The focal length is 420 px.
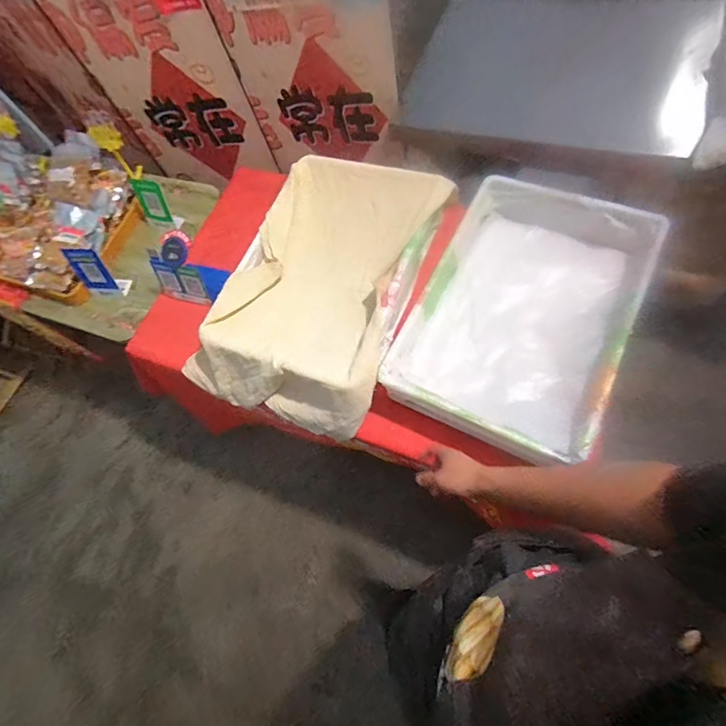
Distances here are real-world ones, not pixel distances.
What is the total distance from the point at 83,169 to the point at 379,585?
1.716 m

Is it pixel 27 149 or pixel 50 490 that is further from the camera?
pixel 50 490

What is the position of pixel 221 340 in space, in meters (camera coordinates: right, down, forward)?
(-0.333, -0.053, 0.987)

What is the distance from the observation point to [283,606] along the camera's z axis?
61.77 inches

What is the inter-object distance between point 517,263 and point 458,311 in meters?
0.200

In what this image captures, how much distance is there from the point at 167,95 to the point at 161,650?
2013 millimetres

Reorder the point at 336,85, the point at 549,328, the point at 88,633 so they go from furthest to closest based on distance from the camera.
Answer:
the point at 88,633, the point at 336,85, the point at 549,328

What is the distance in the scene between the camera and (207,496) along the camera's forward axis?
1801mm

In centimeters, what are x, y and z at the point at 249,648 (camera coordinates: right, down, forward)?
(-41.3, 103.6, 152.8)

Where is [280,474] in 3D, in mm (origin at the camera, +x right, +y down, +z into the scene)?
(-347, 471, 1775)

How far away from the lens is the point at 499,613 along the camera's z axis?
0.358 meters

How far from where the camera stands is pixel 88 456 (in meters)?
1.961

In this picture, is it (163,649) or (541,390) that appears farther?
(163,649)

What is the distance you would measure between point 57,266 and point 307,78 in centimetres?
95.8

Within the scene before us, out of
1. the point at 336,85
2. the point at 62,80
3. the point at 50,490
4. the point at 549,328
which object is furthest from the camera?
the point at 50,490

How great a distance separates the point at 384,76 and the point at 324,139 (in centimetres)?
32.4

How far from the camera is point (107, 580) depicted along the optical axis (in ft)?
5.636

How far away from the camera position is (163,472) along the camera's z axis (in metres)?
1.846

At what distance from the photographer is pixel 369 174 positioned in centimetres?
112.4

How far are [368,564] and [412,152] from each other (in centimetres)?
145.1

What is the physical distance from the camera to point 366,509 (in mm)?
1653

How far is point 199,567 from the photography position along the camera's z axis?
1.680 m
